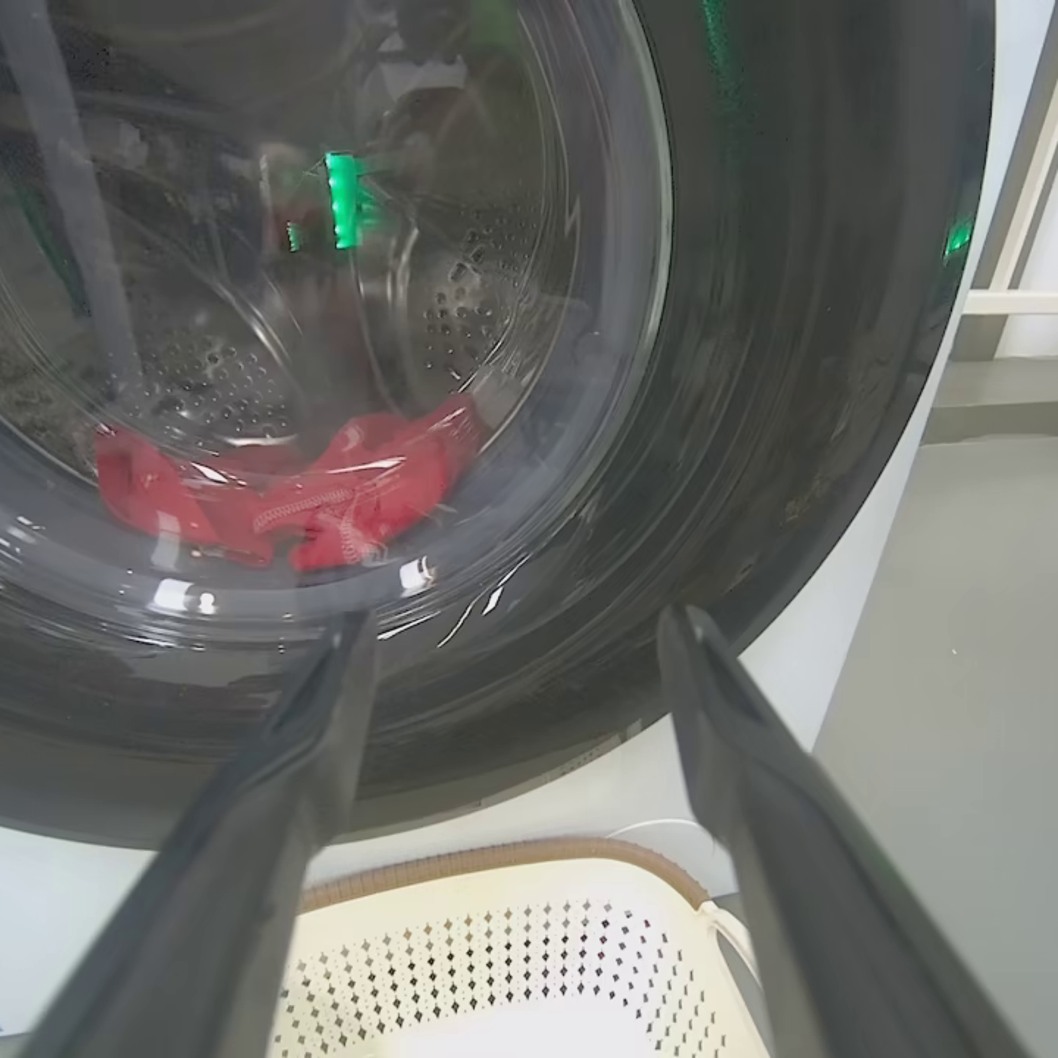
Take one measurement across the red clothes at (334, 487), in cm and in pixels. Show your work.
Actual size ≈ 16.9 cm
Edge pixels: (111, 509), (457, 476)
Size in pixels = sqrt((457 - 111)^2 + (509 - 476)^2) = 348 px
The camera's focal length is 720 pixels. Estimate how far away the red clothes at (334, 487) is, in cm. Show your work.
Depth = focal length * actual size / size in pixels = 720 * 16.9 / 348 = 35.0 cm
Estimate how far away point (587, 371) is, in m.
0.314
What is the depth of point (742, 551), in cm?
30.1
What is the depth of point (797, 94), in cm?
21.6
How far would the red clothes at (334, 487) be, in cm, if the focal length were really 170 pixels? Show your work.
Depth = focal length * actual size / size in pixels = 170 * 16.9 / 348 = 8.3 cm
